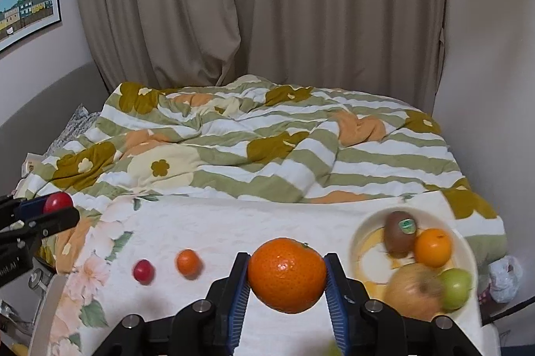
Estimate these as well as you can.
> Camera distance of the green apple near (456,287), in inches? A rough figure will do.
The camera is 9 inches from the green apple near (456,287).
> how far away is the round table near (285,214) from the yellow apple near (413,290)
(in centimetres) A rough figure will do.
About 22 centimetres, straight-line.
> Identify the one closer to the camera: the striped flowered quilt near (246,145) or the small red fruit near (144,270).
The small red fruit is closest.
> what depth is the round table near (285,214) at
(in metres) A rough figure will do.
Roughly 0.37 metres from the viewpoint.
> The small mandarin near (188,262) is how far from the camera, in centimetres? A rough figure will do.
Somewhere near 29 centimetres.
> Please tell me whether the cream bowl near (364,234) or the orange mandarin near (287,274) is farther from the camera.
The cream bowl sits farther back.
